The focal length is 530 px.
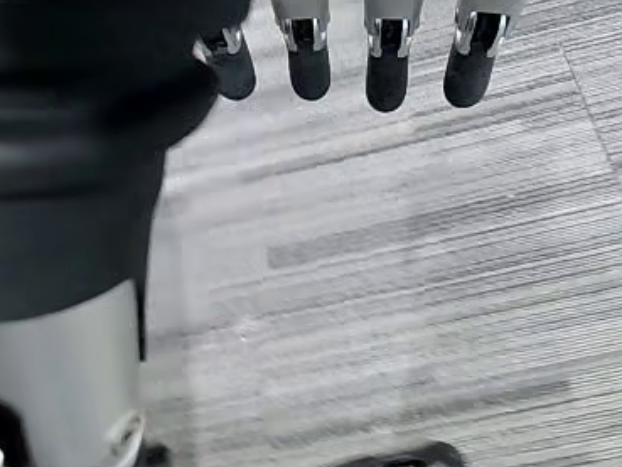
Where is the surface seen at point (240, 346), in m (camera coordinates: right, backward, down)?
(-0.083, -0.633, 0.131)

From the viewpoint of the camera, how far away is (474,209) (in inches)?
24.36

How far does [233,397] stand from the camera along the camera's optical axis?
0.618 m

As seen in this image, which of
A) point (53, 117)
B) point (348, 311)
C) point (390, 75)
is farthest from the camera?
point (348, 311)

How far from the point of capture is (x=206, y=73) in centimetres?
7.3

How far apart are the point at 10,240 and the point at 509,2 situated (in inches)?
4.69

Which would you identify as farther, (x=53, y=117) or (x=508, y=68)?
(x=508, y=68)

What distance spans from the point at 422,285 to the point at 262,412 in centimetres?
22.8

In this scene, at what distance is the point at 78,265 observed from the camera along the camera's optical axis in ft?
0.225

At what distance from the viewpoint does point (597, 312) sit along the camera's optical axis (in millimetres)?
557

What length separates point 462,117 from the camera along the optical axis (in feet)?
2.154

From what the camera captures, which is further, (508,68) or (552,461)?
(508,68)

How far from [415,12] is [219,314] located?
53.6 centimetres

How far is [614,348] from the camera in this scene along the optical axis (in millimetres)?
543

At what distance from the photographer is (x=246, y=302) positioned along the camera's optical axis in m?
0.648

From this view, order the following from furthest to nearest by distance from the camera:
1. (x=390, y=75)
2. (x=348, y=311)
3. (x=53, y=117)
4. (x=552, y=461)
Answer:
(x=348, y=311), (x=552, y=461), (x=390, y=75), (x=53, y=117)

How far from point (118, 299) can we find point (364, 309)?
549 mm

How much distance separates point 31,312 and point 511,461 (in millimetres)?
568

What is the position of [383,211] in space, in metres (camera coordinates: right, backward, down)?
(0.087, -0.644, -0.027)

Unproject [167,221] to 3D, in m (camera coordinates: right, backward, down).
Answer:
(-0.186, -0.705, -0.016)

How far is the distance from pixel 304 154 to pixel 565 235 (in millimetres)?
331

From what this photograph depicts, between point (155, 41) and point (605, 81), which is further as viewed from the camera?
point (605, 81)

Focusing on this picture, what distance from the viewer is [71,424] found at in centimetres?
7.6
